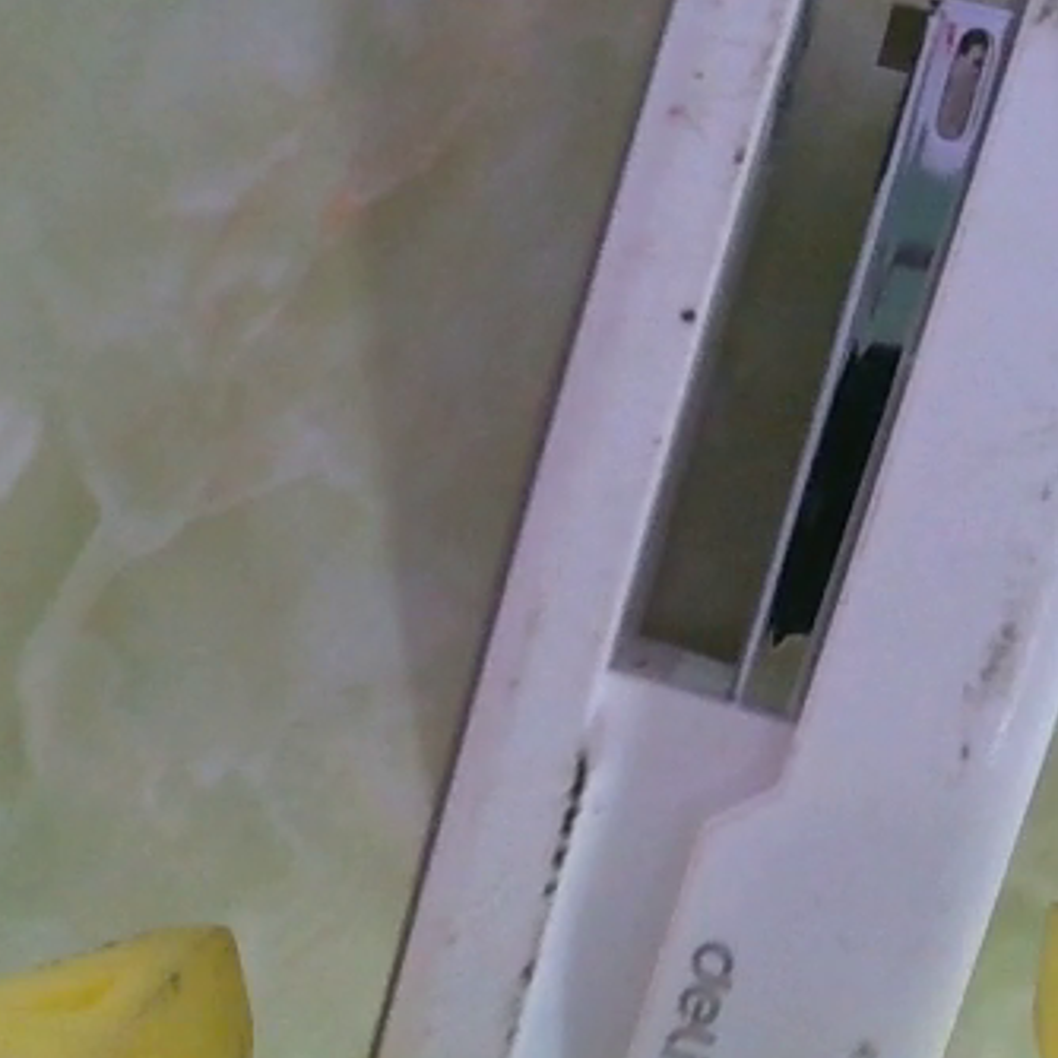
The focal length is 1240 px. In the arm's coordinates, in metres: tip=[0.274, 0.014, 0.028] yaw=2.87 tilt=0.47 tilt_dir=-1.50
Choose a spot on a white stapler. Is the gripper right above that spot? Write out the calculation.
White stapler: pixel (863, 650)
Where the gripper would land: (640, 976)
Offset right in the picture ≈ 0.017 m
Offset up in the picture ≈ 0.025 m
Picture right, in the arm's axes = (cos(yaw), sin(yaw)) = (cos(2.87), sin(2.87)) = (-0.963, 0.268)
Picture up, in the arm's axes = (-sin(yaw), cos(yaw)) = (-0.268, -0.963)
Move = offset right * picture right + offset up * picture up = 0.017 * (-0.963, 0.268) + 0.025 * (-0.268, -0.963) = (-0.023, -0.020) m
New position = tip + move = (0.274, 0.014) + (-0.023, -0.020) = (0.251, -0.006) m
Length of the move = sqrt((-0.023)^2 + (-0.020)^2) = 0.030 m
Lined up (within 0.02 m)? 0.030 >= 0.02, so no
